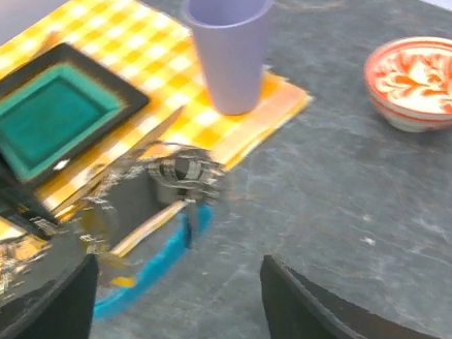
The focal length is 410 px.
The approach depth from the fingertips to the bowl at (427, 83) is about 0.304 metres.
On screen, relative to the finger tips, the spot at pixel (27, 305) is lower.
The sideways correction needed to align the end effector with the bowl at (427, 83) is 0.270 metres right.
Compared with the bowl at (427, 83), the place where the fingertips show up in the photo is lower.
